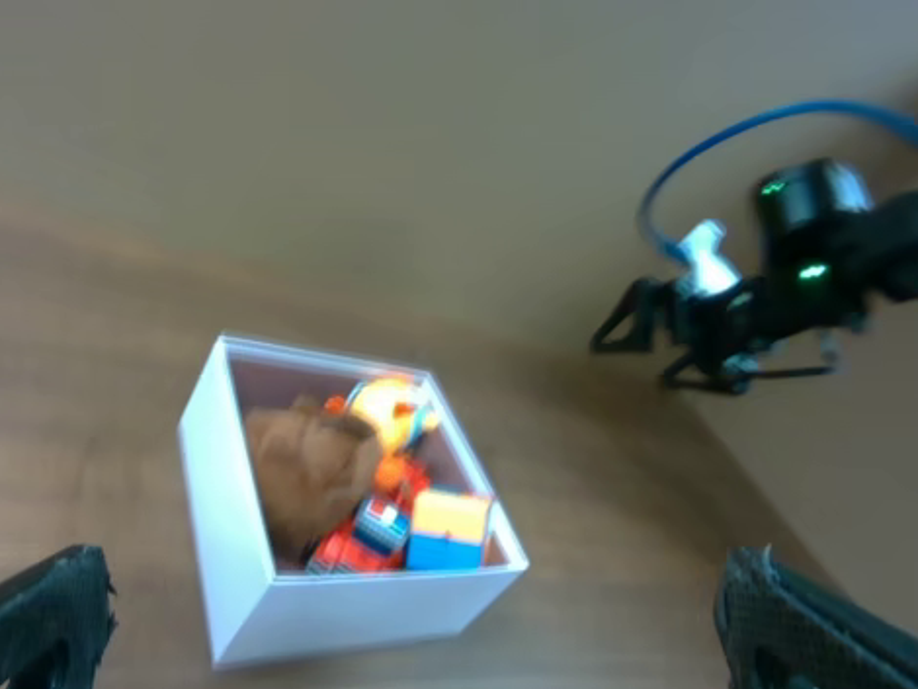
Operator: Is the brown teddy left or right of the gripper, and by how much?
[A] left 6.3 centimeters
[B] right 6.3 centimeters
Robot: [A] left 6.3 centimeters
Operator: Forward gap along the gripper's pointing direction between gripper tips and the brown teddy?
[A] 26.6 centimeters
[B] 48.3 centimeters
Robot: [A] 26.6 centimeters
